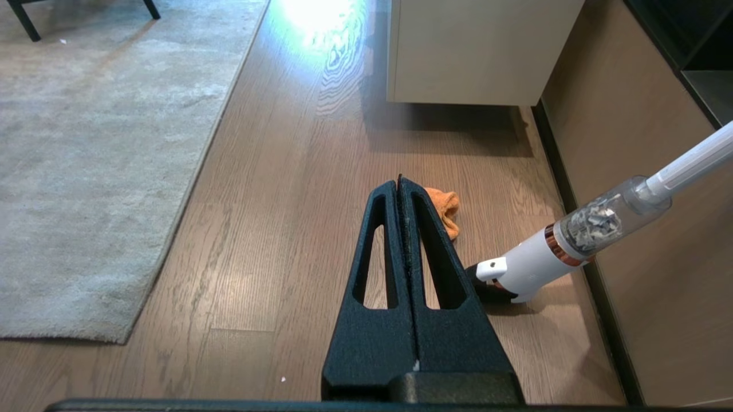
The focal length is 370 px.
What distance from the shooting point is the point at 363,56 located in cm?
125.3

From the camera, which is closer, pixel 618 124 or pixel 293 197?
pixel 618 124

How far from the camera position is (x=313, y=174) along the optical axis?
94.5 cm

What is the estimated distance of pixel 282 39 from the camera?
1.309m

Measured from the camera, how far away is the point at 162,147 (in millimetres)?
990

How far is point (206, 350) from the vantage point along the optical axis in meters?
0.691

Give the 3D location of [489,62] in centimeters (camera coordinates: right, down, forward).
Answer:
(28.8, -32.7, 83.9)

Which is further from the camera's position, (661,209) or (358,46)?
(358,46)

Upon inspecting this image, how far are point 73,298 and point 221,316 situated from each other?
12.07 inches

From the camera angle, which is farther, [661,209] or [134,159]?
[134,159]

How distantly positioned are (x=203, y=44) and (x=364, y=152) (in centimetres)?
76.6

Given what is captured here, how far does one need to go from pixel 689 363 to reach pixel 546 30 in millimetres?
661

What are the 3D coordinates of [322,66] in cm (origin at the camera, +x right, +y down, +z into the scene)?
(-13.9, -46.0, 121.9)

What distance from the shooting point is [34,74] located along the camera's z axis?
46.35 inches

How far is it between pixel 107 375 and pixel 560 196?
1.045m

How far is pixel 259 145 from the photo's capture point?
3.296 feet

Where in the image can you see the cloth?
(447, 209)

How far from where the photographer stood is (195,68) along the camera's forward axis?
47.44 inches
